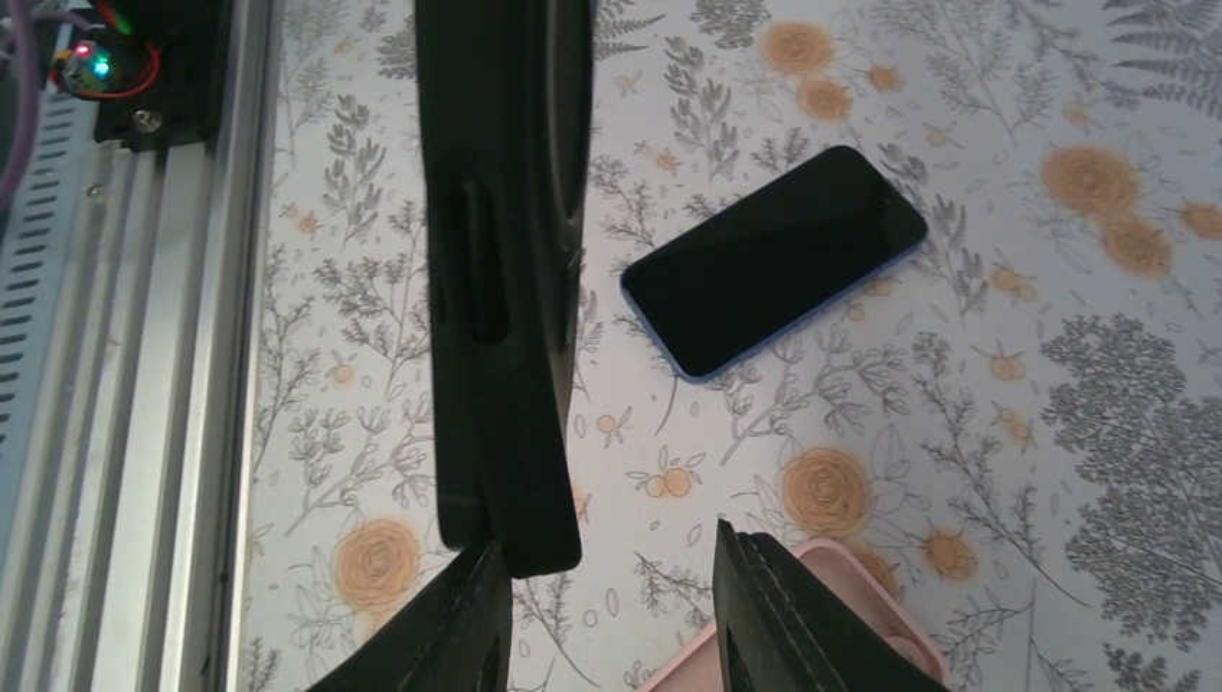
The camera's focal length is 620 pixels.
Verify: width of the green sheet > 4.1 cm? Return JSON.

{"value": null}

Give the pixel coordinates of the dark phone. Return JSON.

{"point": [778, 260]}

